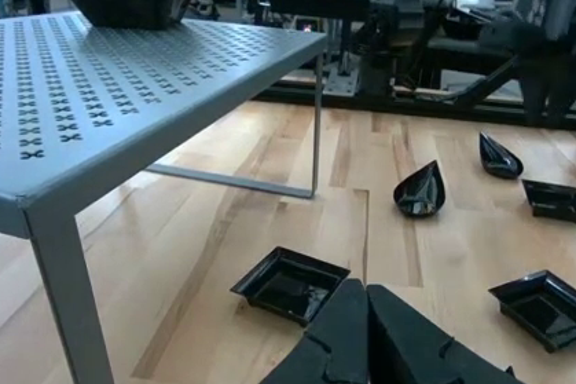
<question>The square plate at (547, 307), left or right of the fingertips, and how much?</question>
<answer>5.8 in right.</answer>
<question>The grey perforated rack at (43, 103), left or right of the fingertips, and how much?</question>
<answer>5.1 in left.</answer>
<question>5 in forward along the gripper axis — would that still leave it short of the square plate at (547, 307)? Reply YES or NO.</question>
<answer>YES</answer>
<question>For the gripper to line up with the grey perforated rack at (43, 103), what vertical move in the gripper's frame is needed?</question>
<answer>Looks like 1.6 in up.</answer>
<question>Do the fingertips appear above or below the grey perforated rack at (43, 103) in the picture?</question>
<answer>In the picture, the fingertips are below the grey perforated rack at (43, 103).</answer>
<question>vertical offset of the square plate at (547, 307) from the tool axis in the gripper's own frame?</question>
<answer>Just 4.3 in down.</answer>
